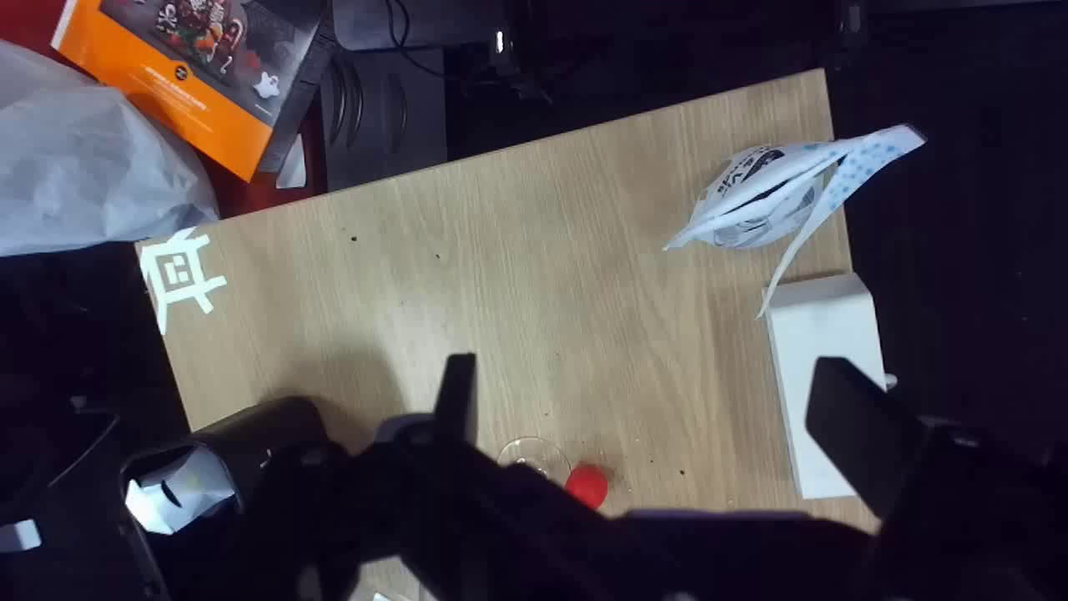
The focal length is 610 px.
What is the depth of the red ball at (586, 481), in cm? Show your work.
Real size ~ 4.1 cm
Edge pixels: (572, 470), (605, 497)
Size in pixels = sqrt((605 - 572)**2 + (497 - 470)**2) = 43 px
Distance from the camera = focal length * real size / size in pixels = 610 * 4.1 / 43 = 58.2 cm
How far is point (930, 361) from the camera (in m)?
1.182
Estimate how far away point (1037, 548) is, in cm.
11.2
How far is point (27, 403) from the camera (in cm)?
121.0
